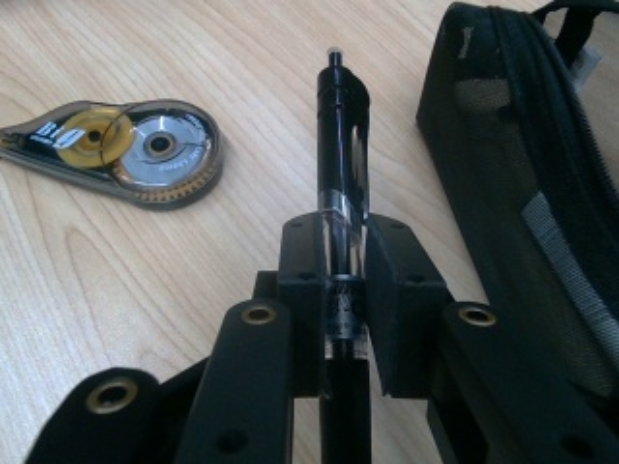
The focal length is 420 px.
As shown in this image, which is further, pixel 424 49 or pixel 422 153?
pixel 424 49

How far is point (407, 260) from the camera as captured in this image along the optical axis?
0.274 feet

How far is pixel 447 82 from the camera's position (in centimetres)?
15.0

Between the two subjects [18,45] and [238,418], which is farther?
[18,45]

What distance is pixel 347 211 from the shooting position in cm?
11.5

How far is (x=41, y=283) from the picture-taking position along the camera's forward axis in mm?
151

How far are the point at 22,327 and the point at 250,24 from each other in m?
0.184

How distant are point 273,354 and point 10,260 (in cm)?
14.0

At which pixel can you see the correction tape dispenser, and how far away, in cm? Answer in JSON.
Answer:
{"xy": [109, 149], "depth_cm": 16.5}

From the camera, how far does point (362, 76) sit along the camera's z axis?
0.711ft

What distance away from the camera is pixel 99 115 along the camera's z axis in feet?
0.565

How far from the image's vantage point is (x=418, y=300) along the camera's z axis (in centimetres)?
7.6

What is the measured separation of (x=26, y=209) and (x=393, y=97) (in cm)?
17.2

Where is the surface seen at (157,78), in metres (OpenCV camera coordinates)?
(-0.075, -0.076, 0.205)

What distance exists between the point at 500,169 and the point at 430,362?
7.2 centimetres

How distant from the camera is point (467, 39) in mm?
142

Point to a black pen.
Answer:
(341,124)

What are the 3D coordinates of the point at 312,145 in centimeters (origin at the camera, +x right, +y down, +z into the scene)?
(0.1, -3.9, 19.2)

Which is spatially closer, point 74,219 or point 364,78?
point 74,219
